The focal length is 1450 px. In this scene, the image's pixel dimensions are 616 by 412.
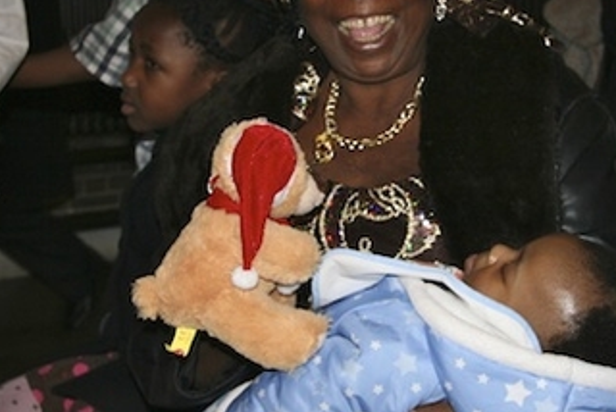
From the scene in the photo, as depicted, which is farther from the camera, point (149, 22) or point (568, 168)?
point (149, 22)

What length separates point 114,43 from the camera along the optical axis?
372 centimetres

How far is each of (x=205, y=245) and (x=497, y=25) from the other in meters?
0.80

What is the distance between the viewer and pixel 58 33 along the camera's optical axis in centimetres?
571

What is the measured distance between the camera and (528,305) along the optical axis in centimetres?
203

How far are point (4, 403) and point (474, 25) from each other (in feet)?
4.39

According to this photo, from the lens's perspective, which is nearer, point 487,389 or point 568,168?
point 487,389

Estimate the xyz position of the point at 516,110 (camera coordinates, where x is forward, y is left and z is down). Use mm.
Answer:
(2478, -358, -163)

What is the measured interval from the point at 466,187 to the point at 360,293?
371 mm

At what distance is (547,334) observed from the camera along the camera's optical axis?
2.02 metres

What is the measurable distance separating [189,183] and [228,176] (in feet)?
2.01

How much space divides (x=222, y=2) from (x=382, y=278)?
1.25 meters

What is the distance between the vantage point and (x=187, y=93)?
126 inches

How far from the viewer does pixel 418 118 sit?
105 inches

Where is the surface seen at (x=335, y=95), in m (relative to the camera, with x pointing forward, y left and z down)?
(2.76, -0.05, -0.21)

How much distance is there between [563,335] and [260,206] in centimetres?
46

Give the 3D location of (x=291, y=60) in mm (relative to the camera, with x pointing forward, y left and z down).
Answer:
(2779, 31, -277)

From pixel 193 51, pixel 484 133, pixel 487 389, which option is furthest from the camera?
pixel 193 51

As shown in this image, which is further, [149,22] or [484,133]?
[149,22]

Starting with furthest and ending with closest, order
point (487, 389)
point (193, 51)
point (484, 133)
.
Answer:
point (193, 51) → point (484, 133) → point (487, 389)

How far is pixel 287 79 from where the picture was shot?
276 centimetres

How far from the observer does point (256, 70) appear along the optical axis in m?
2.78

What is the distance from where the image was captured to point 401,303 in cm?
209
